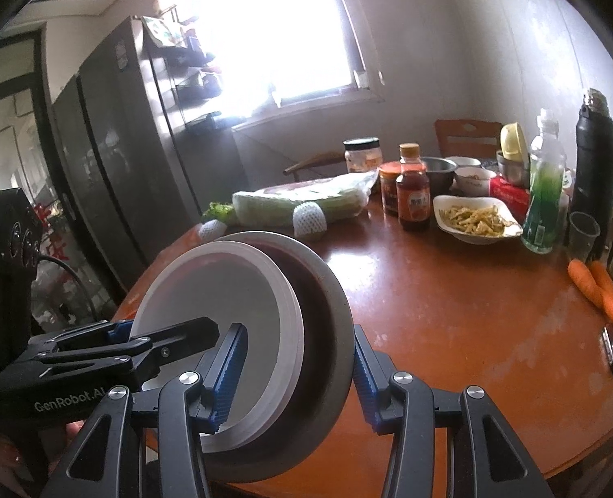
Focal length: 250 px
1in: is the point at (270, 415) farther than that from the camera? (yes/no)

Yes

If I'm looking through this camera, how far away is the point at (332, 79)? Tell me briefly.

The point at (332, 79) sits about 49.5in away.

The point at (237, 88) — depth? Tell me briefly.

The point at (237, 88) sits about 52.0in away.

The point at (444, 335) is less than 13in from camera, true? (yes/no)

Yes

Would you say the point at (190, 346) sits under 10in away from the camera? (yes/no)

Yes

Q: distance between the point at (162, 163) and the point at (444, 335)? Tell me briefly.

They're about 43.0in apart.

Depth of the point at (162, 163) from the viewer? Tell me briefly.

Looks like 34.7in.

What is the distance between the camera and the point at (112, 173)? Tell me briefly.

Somewhere near 37.3in.

